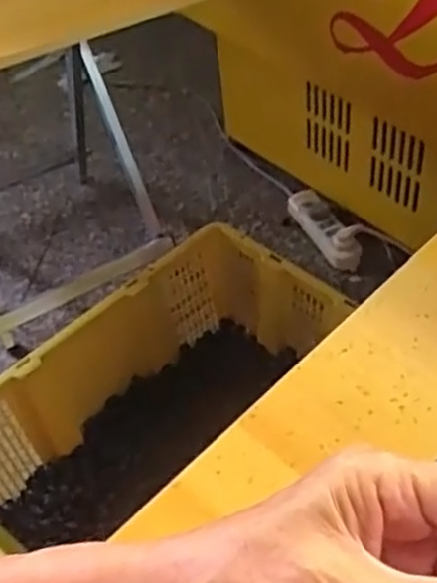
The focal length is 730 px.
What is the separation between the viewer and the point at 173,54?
1.597 meters

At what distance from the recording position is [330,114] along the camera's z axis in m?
1.176

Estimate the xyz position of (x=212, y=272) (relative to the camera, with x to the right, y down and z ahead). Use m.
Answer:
(-0.007, -0.026, 1.019)

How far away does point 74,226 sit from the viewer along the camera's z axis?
139.2 centimetres

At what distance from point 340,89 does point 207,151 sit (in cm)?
42.2

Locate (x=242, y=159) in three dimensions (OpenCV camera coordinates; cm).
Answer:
(4.9, -25.4, 141.4)

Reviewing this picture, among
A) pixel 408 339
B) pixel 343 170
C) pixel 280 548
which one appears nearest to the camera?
pixel 280 548

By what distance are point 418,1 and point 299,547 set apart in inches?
30.43

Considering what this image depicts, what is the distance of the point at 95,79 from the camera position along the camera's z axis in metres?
1.188

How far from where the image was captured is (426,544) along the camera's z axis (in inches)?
9.54

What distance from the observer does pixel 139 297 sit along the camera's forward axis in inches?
37.75

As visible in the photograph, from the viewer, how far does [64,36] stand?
2.552 feet

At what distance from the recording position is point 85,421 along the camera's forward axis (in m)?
0.968

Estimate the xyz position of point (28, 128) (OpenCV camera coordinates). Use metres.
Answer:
(-0.393, -0.340, 1.574)

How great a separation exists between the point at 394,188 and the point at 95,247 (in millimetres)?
529

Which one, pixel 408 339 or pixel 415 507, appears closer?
pixel 415 507

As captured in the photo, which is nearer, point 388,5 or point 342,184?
point 388,5

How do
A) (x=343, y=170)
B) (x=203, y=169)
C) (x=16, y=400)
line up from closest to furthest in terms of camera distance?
(x=16, y=400), (x=343, y=170), (x=203, y=169)

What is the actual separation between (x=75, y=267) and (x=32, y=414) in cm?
45.2

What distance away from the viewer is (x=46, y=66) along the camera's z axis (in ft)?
5.632

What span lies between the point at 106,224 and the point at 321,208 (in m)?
0.419

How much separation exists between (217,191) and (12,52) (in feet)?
2.223

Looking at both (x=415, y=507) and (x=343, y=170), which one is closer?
(x=415, y=507)
